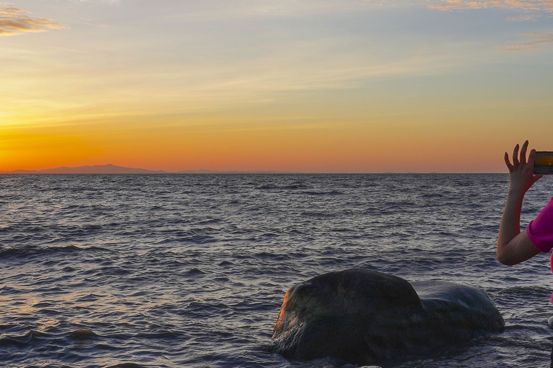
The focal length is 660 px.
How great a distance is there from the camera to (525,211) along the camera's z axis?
152ft

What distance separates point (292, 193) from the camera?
73789mm

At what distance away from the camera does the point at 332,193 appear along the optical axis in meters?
72.9

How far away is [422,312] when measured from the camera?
11.1 metres

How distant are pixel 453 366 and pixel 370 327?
1456mm

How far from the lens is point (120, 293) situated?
55.9 feet

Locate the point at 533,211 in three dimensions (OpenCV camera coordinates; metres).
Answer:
(18.33, 1.99, 45.37)

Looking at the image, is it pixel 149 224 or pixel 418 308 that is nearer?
pixel 418 308

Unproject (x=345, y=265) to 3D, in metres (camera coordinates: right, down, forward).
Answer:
(2.21, 2.56, 20.61)

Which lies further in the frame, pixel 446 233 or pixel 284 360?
pixel 446 233

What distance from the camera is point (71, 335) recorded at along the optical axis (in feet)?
41.9

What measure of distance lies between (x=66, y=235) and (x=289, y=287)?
1901 cm

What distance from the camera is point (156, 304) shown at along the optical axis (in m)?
15.5

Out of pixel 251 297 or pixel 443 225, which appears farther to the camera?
pixel 443 225

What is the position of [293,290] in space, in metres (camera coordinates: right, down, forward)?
(0.34, 1.89, 11.74)

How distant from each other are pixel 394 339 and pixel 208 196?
60.6m

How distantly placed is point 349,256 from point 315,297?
11535 mm

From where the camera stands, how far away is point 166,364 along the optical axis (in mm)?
10845

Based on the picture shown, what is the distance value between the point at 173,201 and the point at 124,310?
45.9 meters

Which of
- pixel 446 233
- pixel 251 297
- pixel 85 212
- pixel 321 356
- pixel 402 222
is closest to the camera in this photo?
pixel 321 356

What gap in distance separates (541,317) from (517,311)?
0.63 meters

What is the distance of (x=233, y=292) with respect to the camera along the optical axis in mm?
16665

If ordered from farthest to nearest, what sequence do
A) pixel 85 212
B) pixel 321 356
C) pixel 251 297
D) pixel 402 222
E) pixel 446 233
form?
1. pixel 85 212
2. pixel 402 222
3. pixel 446 233
4. pixel 251 297
5. pixel 321 356
